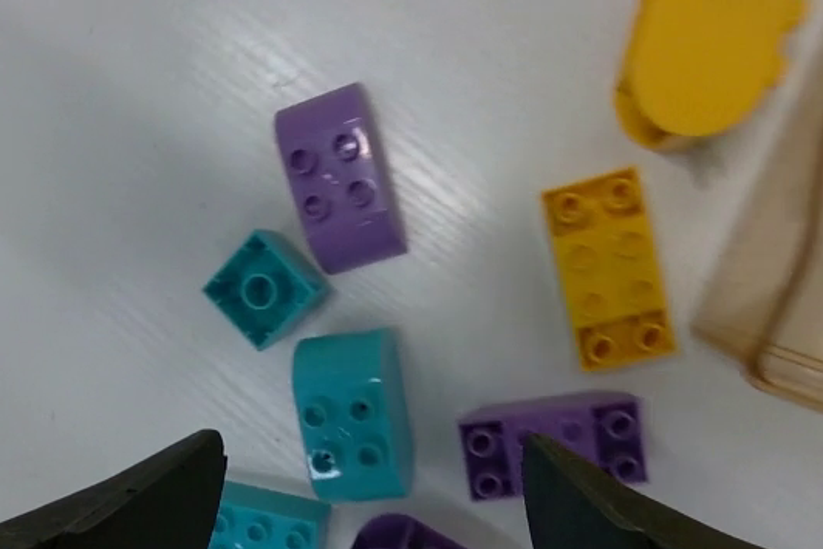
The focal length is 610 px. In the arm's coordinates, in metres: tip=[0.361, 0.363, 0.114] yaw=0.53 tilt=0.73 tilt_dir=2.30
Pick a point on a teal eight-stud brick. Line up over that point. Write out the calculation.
Teal eight-stud brick: at (268, 537)
Spot straight below the gripper: (421, 379)
Offset right in the image ≈ -0.058 m
Offset up in the image ≈ -0.062 m
Image right, in the arm's axes = (cos(yaw), sin(yaw)) = (cos(0.53), sin(0.53)) = (0.863, 0.506)
Image up, in the arm's axes = (-sin(yaw), cos(yaw)) = (-0.506, 0.863)
Move = offset right · image right + offset up · image up = -0.058 · (0.863, 0.506) + (-0.062) · (-0.506, 0.863) = (-0.019, -0.083) m
Target = tip + move = (0.361, 0.363) + (-0.019, -0.083) = (0.342, 0.280) m
Length of the move = √((-0.019)² + (-0.083)²) = 0.085 m
Lined up already (within 0.02 m)? 0.085 ≥ 0.02, so no
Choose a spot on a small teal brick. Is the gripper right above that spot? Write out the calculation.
Small teal brick: at (268, 286)
Spot straight below the gripper: (421, 379)
Offset right in the image ≈ -0.055 m
Offset up in the image ≈ 0.035 m
Image right, in the arm's axes = (cos(yaw), sin(yaw)) = (cos(0.53), sin(0.53)) = (0.863, 0.506)
Image up, in the arm's axes = (-sin(yaw), cos(yaw)) = (-0.506, 0.863)
Move = offset right · image right + offset up · image up = -0.055 · (0.863, 0.506) + 0.035 · (-0.506, 0.863) = (-0.065, 0.002) m
Target = tip + move = (0.361, 0.363) + (-0.065, 0.002) = (0.296, 0.365) m
Length of the move = √((-0.065)² + 0.002²) = 0.065 m
Lined up (within 0.02 m)? 0.065 ≥ 0.02, so no
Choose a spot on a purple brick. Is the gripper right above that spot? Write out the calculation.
Purple brick: at (327, 135)
Spot straight below the gripper: (421, 379)
Offset right in the image ≈ -0.030 m
Offset up in the image ≈ 0.087 m
Image right, in the arm's axes = (cos(yaw), sin(yaw)) = (cos(0.53), sin(0.53)) = (0.863, 0.506)
Image up, in the arm's axes = (-sin(yaw), cos(yaw)) = (-0.506, 0.863)
Move = offset right · image right + offset up · image up = -0.030 · (0.863, 0.506) + 0.087 · (-0.506, 0.863) = (-0.070, 0.060) m
Target = tip + move = (0.361, 0.363) + (-0.070, 0.060) = (0.291, 0.423) m
Length of the move = √((-0.070)² + 0.060²) = 0.092 m
Lined up (within 0.02 m)? 0.092 ≥ 0.02, so no
